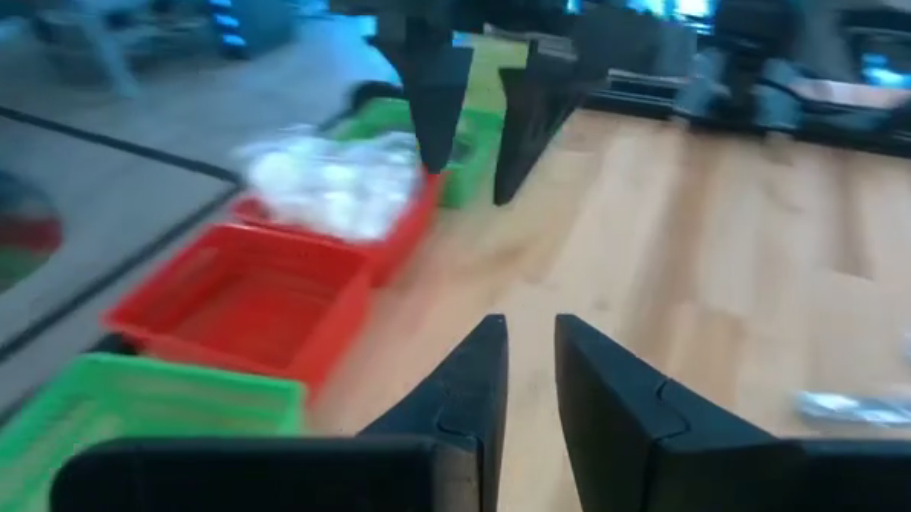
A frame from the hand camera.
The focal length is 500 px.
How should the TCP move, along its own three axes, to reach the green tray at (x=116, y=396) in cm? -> left: 24.6, down: 13.8, forward: 15.9
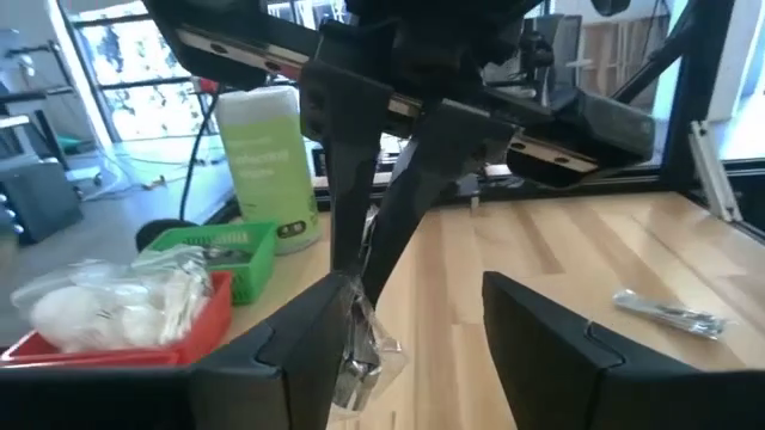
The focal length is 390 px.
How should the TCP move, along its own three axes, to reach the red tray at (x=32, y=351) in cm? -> left: 30.5, down: 15.8, forward: 16.5
